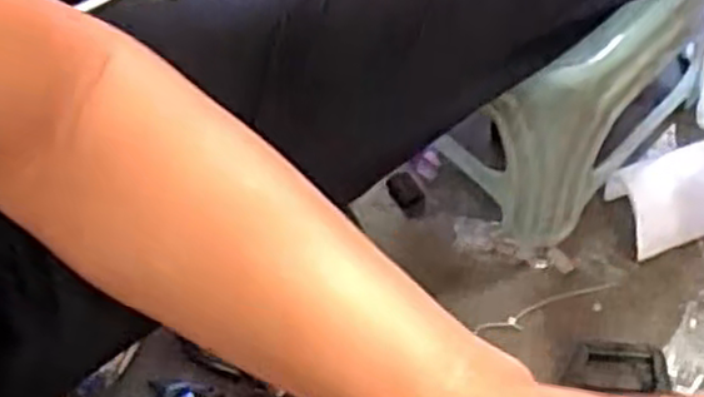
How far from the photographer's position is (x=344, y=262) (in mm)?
333

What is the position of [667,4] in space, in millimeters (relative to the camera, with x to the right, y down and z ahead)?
(260, -160, 741)

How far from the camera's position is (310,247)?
1.099ft

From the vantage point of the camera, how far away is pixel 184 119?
361 millimetres

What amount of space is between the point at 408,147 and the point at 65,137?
0.35 m

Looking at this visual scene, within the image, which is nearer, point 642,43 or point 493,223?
point 642,43

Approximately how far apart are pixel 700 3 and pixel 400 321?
57.1 cm

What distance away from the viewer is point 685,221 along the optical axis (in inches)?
33.44

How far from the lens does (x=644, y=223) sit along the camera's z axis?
84.7cm

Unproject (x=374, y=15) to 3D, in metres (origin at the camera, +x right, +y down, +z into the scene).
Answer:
(0.016, -0.116, 0.593)

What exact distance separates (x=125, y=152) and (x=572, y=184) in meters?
0.53

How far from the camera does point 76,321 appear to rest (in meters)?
0.58

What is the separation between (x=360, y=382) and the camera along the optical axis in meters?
0.30

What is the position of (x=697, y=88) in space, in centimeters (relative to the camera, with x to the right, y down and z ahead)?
(35.3, -11.3, 91.1)

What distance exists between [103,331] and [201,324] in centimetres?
27.2

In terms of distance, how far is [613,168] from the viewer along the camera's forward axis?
853 millimetres

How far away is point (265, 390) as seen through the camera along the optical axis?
2.833 feet

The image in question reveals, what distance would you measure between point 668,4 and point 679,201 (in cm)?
19.4

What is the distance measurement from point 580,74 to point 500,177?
0.14 m
